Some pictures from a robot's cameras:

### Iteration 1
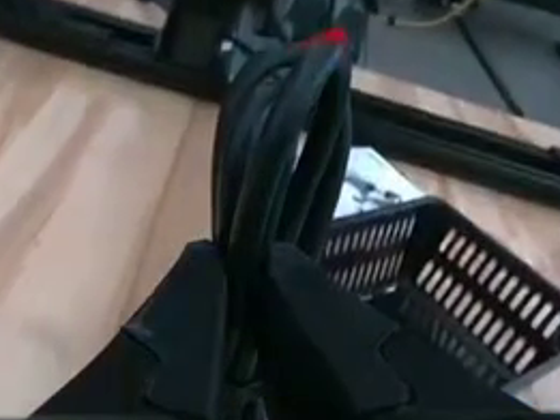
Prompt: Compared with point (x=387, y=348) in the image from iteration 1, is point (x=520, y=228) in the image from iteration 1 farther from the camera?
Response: yep

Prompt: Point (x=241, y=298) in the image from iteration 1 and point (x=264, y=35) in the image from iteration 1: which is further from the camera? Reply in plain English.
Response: In terms of distance to the camera, between point (x=241, y=298) in the image from iteration 1 and point (x=264, y=35) in the image from iteration 1 the larger belongs to point (x=264, y=35) in the image from iteration 1.


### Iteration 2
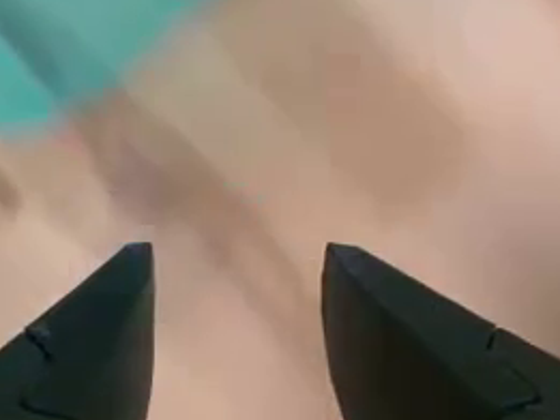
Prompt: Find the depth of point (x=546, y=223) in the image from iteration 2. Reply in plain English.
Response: The depth of point (x=546, y=223) in the image from iteration 2 is 9.8 in.

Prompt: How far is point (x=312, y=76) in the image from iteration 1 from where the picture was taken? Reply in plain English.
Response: Seen from the camera, point (x=312, y=76) in the image from iteration 1 lies at a depth of 4.1 in.

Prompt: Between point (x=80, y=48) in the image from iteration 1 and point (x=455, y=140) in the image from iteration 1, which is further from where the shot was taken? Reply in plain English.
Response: From the camera's viewpoint, the farther of point (x=455, y=140) in the image from iteration 1 and point (x=80, y=48) in the image from iteration 1 is point (x=455, y=140) in the image from iteration 1.

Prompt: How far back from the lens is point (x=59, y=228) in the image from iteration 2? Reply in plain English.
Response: The image puts point (x=59, y=228) in the image from iteration 2 at a depth of 9.7 in.

